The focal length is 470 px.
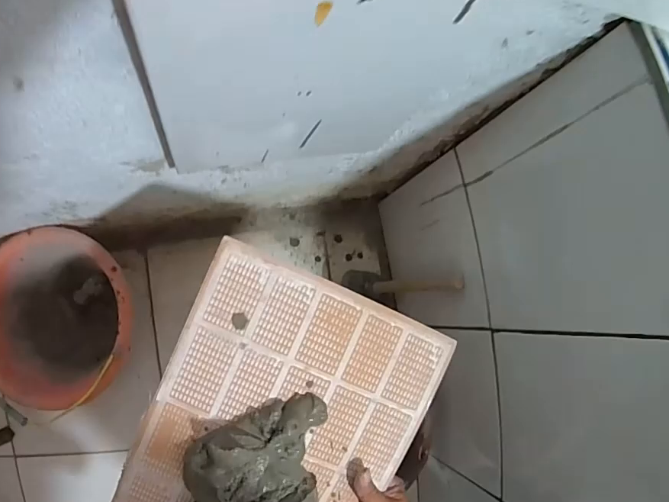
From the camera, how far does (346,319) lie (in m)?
0.435

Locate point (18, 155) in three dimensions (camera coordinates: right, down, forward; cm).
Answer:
(-30.2, -10.4, 38.2)

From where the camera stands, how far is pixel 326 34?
291 millimetres

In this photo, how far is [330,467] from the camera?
16.63 inches

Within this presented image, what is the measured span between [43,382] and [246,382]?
1.797 feet

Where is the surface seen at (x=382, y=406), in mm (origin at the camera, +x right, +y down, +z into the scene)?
(51, 147, 437)

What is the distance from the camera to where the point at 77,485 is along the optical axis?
2.532 feet

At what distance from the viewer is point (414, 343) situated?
446 mm

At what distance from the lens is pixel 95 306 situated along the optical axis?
0.804 metres

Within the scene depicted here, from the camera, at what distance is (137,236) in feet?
2.712

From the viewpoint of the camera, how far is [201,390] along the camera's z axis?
40.6 centimetres

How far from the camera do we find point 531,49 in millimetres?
371

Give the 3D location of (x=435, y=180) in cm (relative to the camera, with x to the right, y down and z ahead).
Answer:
(15.8, -11.0, 71.5)
